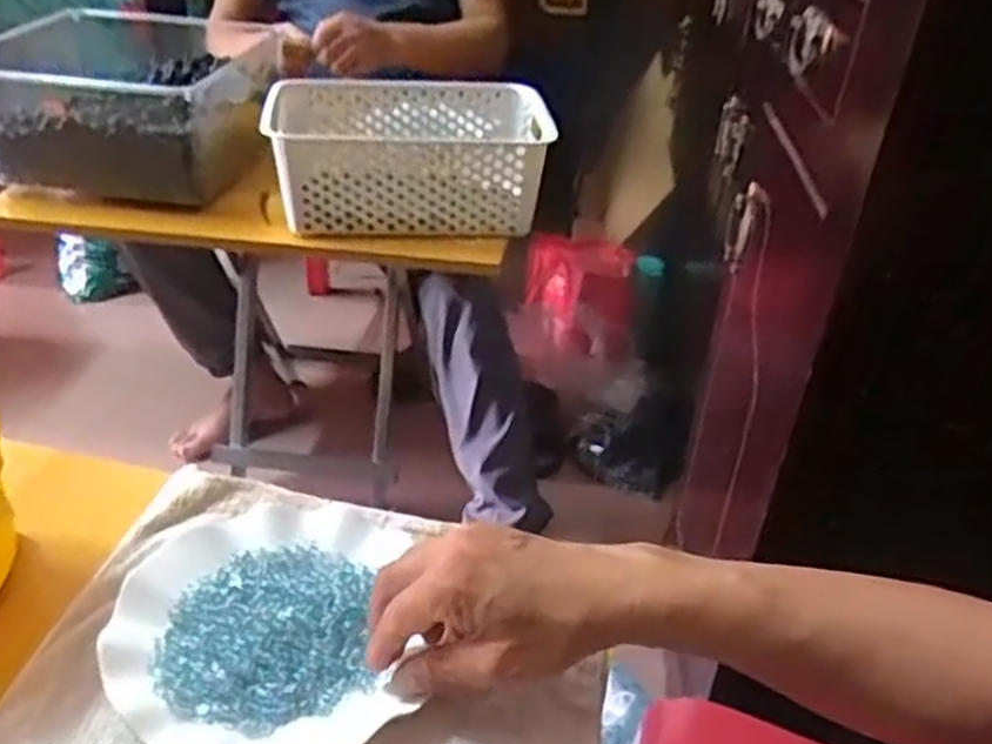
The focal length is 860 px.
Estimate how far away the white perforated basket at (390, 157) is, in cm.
98.8
